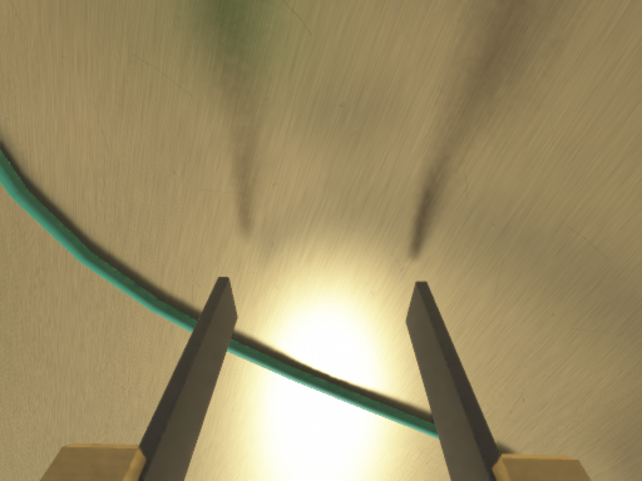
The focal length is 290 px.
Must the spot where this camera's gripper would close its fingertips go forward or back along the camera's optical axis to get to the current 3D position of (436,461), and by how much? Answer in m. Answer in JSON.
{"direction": "forward", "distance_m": 0.058}

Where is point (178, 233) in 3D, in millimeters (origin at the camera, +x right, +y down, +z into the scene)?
(-61, -3, 123)

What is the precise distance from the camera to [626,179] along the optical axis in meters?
0.099

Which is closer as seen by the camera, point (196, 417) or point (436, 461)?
point (196, 417)

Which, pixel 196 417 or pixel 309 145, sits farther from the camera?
pixel 309 145

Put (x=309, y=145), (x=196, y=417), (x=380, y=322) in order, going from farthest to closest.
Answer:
(x=380, y=322) > (x=309, y=145) > (x=196, y=417)

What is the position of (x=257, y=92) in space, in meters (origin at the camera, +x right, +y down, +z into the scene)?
(-0.022, -0.051, 0.099)

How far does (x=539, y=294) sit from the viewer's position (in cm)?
11.9

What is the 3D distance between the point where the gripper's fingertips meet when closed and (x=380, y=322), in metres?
0.040

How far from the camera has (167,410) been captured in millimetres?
63

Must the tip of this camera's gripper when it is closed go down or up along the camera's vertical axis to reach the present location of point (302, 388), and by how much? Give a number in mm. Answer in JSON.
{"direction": "down", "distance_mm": 56}

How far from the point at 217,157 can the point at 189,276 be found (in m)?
0.056

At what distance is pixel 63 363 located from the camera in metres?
0.161

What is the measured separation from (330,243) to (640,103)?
0.360ft

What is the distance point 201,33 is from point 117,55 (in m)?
0.031

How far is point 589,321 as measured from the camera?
12.1 cm

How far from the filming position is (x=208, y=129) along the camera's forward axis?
10.5 cm

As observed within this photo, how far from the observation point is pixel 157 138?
108 millimetres

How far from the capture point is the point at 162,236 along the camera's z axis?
124 mm

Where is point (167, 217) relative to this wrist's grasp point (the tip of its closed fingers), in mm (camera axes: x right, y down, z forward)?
(-64, -31, 14)

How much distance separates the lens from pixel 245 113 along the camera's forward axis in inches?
4.02

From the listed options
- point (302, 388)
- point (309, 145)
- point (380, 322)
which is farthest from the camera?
point (302, 388)

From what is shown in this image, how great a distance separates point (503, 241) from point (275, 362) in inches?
4.49

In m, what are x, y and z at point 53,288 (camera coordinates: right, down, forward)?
(-0.130, 0.024, 0.141)

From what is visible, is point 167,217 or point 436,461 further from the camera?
point 436,461

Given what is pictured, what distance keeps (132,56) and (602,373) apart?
0.757 feet

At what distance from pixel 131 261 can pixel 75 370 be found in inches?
3.44
